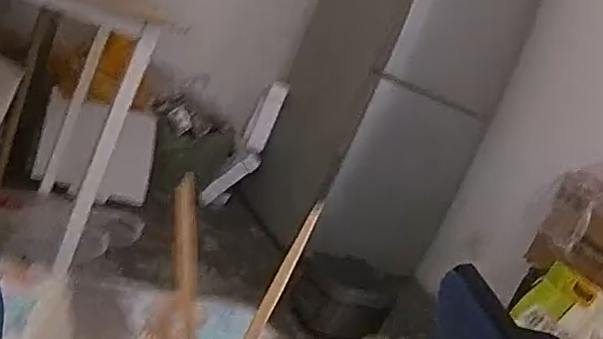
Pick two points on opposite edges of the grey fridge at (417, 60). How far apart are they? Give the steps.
Real size ≈ 82.9 cm
Edges: (312, 16), (501, 96)
Apparent size = √((501 - 312)² + (96 - 16)²) = 205 px
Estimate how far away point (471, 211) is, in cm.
228.9
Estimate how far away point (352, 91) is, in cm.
215.0
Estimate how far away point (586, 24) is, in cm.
201.5
